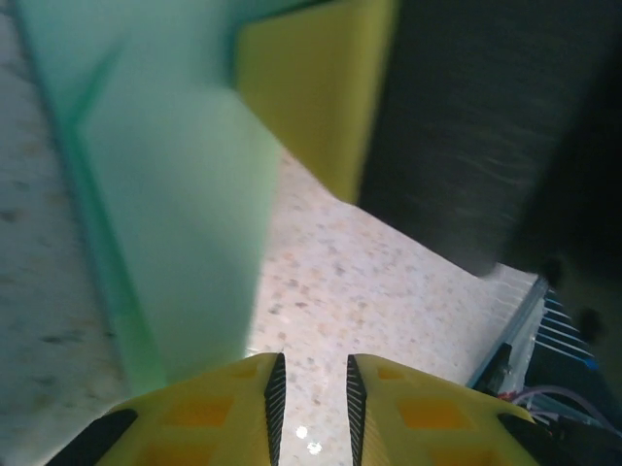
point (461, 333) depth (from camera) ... 296 millimetres
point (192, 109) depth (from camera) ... 81 millimetres
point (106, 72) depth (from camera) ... 67 millimetres
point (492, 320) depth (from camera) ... 369 millimetres
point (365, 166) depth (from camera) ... 68 millimetres
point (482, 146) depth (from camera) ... 62 millimetres
